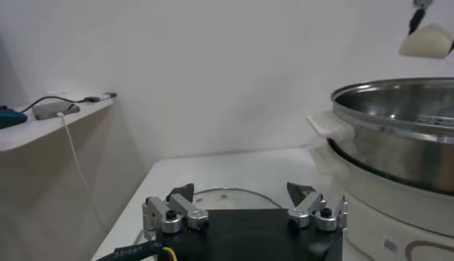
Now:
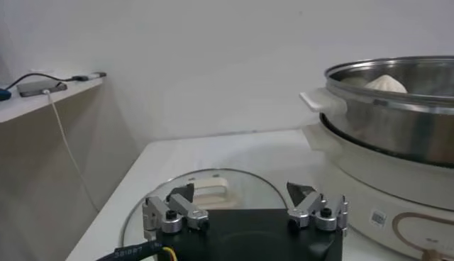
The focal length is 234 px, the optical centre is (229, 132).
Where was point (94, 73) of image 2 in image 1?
[105, 94]
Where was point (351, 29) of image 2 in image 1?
[356, 49]
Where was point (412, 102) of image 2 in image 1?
[419, 131]
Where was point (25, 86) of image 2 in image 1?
[40, 109]
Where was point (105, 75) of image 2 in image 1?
[115, 95]
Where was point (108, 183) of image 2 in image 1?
[116, 201]
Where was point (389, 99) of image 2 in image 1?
[395, 127]
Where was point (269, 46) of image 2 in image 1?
[275, 66]
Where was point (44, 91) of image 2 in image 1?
[58, 114]
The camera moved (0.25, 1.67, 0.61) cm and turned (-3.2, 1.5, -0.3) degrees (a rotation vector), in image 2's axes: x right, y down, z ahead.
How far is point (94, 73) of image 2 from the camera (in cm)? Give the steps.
In image 1: (105, 94)
Lens distortion: small
Corrected for the turn = (105, 94) rotated by (3.2, -1.5, 0.3) degrees = (96, 79)
Parallax in y = 79 - 73 = 6 px, too small to triangulate
Depth by eye ≈ 63.7 cm
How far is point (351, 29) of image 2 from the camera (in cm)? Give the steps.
In image 1: (356, 49)
Lens distortion: small
Corrected for the turn = (356, 49) rotated by (3.2, -1.5, 0.3) degrees = (351, 36)
Parallax in y = 36 - 29 = 7 px, too small to triangulate
Depth by eye ≈ 60.9 cm
